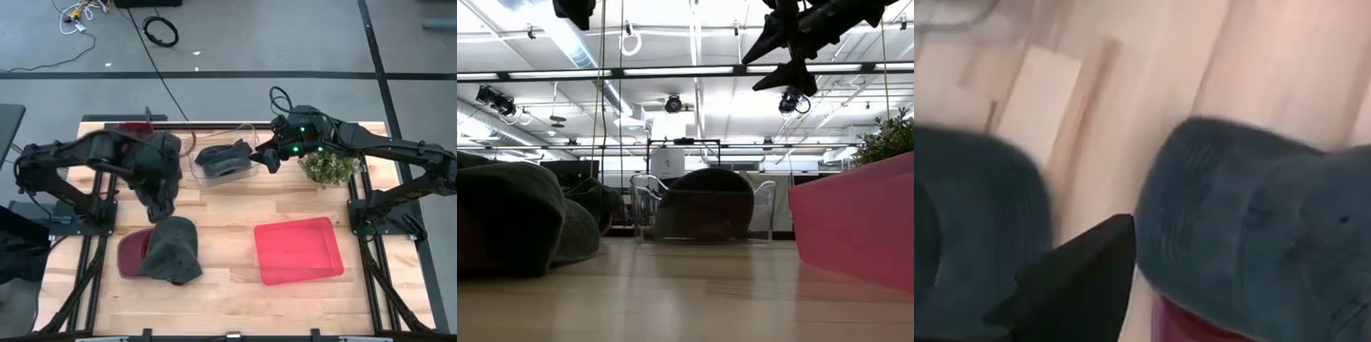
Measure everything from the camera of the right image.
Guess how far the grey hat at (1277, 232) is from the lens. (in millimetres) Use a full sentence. In this image, the depth of the grey hat at (1277, 232) is roughly 327 mm.
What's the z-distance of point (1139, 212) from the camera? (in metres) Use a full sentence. The distance between the lens and point (1139, 212) is 0.353 m.
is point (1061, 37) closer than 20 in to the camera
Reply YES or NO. YES
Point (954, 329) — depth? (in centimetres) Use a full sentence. In this image, the depth of point (954, 329) is roughly 6.4 cm.
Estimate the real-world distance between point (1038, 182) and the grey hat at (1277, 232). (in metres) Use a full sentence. Point (1038, 182) and the grey hat at (1277, 232) are 0.190 m apart.
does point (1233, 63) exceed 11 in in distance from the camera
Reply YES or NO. YES
